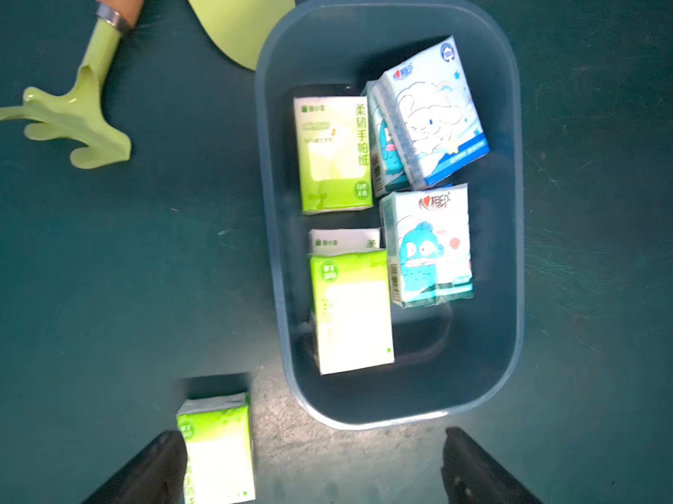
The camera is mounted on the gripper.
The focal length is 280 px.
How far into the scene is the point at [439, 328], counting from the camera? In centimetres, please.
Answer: 25.2 centimetres
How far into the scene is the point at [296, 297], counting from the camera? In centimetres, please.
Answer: 22.6 centimetres
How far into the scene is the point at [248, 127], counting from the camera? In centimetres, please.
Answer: 21.6 centimetres
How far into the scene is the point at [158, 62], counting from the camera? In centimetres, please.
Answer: 20.1 centimetres
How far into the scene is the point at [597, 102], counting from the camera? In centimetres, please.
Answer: 28.0 centimetres
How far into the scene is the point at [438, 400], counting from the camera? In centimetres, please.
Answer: 20.2 centimetres
